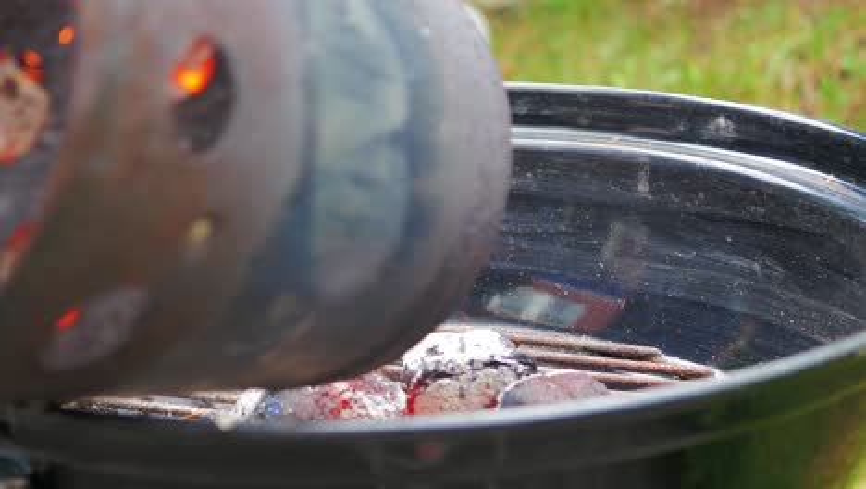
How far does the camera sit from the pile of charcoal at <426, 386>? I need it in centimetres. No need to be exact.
About 79 cm.
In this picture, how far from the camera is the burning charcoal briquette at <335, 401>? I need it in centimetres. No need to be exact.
About 77 cm.
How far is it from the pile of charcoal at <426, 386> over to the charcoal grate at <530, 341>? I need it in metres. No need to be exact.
About 0.11 m.
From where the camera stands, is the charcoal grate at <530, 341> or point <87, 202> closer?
Point <87, 202>.
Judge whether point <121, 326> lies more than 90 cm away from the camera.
No.
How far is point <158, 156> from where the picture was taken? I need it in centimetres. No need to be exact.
About 60 cm.
